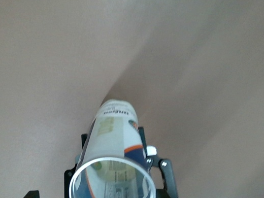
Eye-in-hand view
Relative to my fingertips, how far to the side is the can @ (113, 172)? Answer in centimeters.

right by 1.4

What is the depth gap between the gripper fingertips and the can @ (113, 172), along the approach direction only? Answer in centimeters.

8.3

